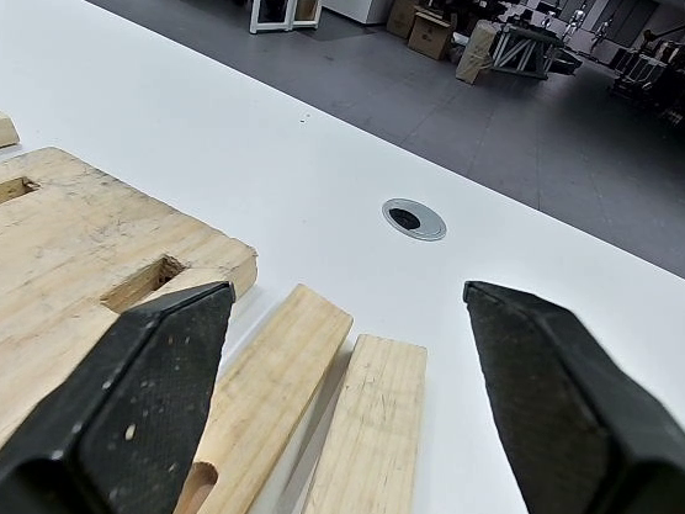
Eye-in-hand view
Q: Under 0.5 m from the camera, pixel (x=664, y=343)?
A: Yes
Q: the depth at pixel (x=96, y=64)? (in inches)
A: Its depth is about 14.8 in.
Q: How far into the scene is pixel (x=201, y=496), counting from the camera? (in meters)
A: The camera is 0.119 m from pixel (x=201, y=496).
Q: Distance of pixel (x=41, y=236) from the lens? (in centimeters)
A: About 17.0 cm from the camera.
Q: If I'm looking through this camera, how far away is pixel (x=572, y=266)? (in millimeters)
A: It's roughly 335 mm from the lens.
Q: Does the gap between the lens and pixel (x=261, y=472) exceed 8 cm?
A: Yes
